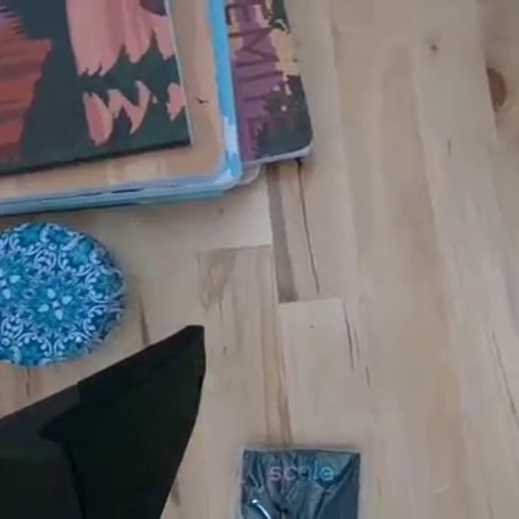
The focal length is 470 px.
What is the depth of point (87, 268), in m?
0.20
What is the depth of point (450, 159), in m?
0.26
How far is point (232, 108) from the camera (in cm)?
22.6
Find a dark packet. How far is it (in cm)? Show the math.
Pixel: (299, 483)
Edges: (242, 484), (359, 484)
Span in pixels = 359 - 242 = 117 px
Actual span: about 5.7 cm
Distance from the camera = focal length * actual span / span in pixels = 470 * 5.7 / 117 = 22.9 cm
